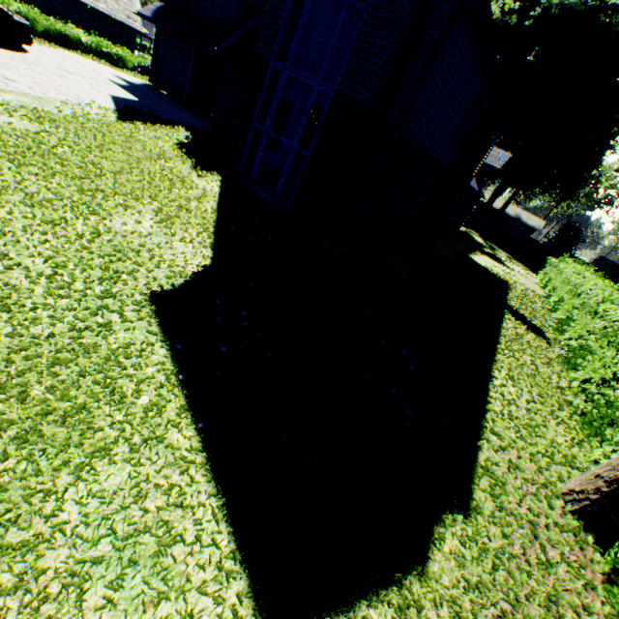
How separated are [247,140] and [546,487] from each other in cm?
1159

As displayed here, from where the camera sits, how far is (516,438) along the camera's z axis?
18.5 feet

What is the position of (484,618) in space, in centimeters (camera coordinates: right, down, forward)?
(189, 334, 334)

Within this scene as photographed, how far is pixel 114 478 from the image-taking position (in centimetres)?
315

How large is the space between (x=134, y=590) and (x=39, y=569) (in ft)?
2.47

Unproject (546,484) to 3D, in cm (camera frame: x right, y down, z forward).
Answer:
(375, 276, 489)

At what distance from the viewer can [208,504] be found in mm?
3281

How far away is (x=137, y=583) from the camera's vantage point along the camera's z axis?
104 inches

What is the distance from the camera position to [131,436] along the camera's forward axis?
351cm

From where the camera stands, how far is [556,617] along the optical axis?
11.5 ft

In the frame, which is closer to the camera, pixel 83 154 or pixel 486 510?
pixel 486 510

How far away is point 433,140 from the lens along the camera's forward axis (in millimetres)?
11992

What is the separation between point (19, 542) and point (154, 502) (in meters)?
1.00

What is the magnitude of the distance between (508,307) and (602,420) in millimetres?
6951

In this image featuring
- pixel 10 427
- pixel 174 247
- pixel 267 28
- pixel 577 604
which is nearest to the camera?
pixel 10 427

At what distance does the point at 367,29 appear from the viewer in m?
7.58

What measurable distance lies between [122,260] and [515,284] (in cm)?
1935

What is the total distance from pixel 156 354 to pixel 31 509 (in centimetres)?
209

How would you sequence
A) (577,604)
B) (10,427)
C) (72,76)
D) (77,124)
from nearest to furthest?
1. (10,427)
2. (577,604)
3. (77,124)
4. (72,76)

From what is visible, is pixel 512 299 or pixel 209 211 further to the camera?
pixel 512 299

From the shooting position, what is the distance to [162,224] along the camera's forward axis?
7051mm

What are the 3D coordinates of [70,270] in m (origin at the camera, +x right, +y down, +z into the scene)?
(-3.99, -0.65, 5.16)

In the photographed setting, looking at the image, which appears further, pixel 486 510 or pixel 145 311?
pixel 145 311
